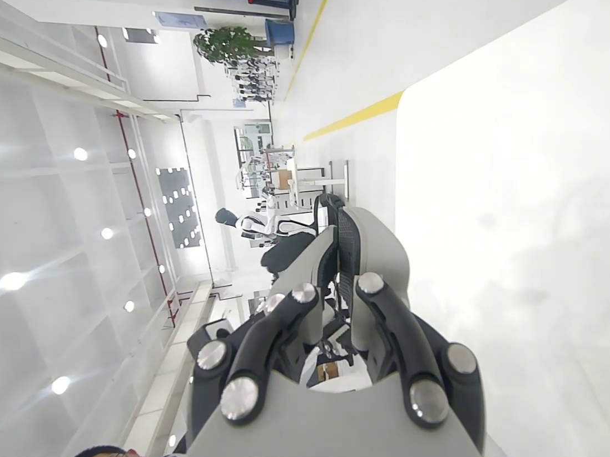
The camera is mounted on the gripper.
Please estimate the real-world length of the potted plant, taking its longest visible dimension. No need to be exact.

approximately 113 cm

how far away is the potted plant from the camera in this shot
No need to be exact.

approximately 456 cm

